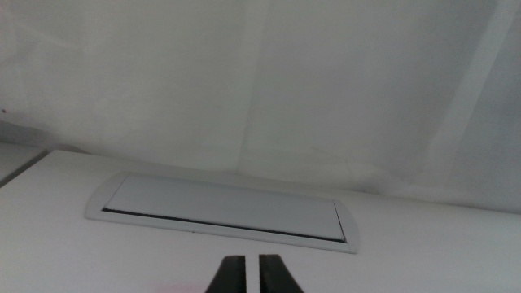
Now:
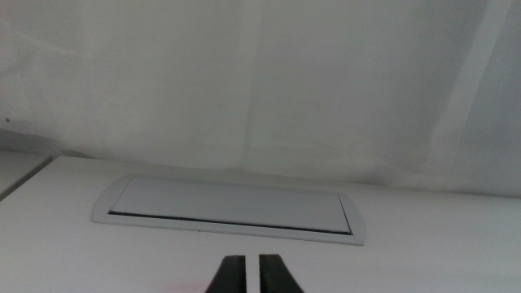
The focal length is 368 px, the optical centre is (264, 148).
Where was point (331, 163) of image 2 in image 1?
[328, 169]
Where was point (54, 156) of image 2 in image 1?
[49, 150]
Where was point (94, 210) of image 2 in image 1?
[88, 206]
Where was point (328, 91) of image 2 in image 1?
[328, 98]
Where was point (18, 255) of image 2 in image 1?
[9, 249]
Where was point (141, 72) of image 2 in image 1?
[142, 69]
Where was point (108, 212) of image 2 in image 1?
[102, 209]
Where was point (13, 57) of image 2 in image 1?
[13, 48]
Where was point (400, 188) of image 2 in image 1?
[395, 197]
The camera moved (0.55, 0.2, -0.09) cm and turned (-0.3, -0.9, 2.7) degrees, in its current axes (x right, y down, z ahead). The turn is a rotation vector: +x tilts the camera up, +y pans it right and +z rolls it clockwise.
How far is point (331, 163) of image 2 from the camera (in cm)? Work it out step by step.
Same point in image 1: (328, 169)
Lens distortion: small
With the camera's turn undone = (328, 169) rotated by (0.3, 0.9, -2.7) degrees = (335, 164)
Parallax in x = 335 - 331 = 4 px, too small to triangulate
Depth by eye ≈ 56.8 cm
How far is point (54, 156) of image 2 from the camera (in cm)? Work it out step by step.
Same point in image 1: (49, 150)
Lens distortion: small
With the camera's turn undone = (49, 150) rotated by (0.3, 0.9, -2.7) degrees = (57, 158)
Parallax in x = 57 - 54 = 3 px, too small to triangulate
Depth by eye ≈ 58.3 cm
